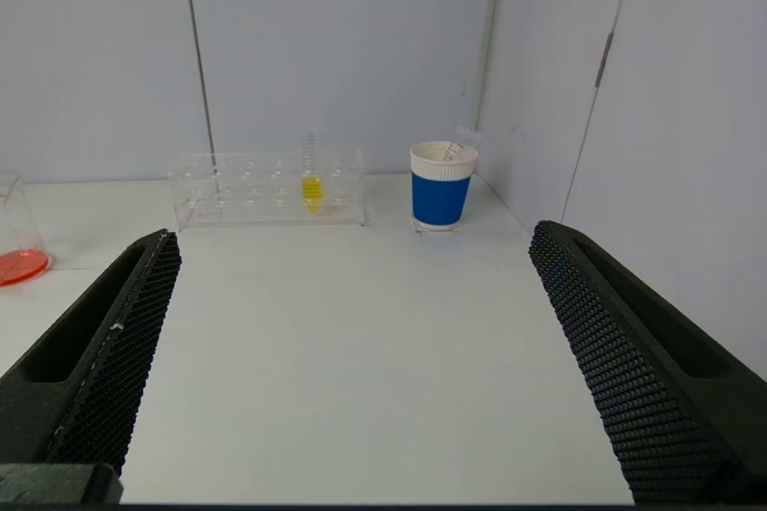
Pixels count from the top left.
**Compute the depth of the blue paper cup in camera coordinates.**
52.4 cm.

**Looking at the blue paper cup, how wide is it?**
6.4 cm.

**Let me know the length of the blue paper cup.**
11.1 cm.

